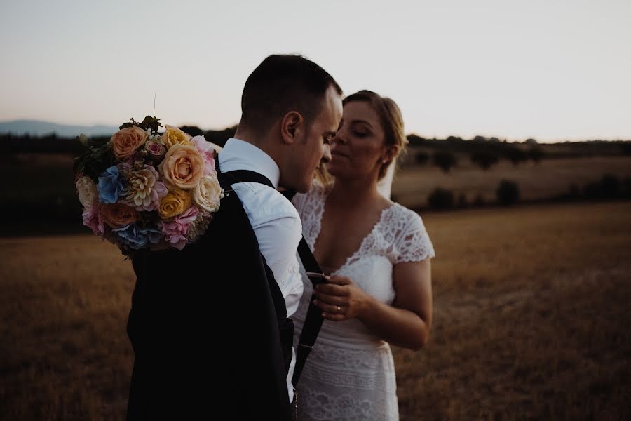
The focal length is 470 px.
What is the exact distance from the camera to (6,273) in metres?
11.5

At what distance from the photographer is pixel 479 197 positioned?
1768 inches

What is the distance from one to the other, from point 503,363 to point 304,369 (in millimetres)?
4902

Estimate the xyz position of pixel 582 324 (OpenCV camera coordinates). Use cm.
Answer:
(478, 204, 832)

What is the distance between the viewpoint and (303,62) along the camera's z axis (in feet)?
7.52

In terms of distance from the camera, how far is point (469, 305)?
10.1 metres

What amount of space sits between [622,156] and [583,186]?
6.88m

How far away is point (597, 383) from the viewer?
6164 mm

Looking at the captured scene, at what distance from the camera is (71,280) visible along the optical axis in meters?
11.0

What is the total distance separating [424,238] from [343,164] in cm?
80

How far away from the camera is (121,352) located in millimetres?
7094

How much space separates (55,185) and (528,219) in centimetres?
3333

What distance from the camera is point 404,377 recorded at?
6.60m

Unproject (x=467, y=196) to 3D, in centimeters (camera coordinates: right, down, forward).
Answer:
(1466, -131, 4475)

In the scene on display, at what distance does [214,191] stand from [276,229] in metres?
0.29

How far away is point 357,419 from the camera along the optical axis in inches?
123

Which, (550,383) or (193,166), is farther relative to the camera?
(550,383)

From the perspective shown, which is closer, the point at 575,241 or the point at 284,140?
the point at 284,140

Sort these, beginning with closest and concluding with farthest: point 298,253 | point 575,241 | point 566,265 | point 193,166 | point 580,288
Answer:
point 193,166 → point 298,253 → point 580,288 → point 566,265 → point 575,241

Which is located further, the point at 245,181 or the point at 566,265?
the point at 566,265

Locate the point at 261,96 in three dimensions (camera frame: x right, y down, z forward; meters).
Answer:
(-0.25, -0.54, 2.21)

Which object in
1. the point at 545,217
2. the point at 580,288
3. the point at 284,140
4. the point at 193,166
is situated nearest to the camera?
the point at 193,166

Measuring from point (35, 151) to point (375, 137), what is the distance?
116 feet
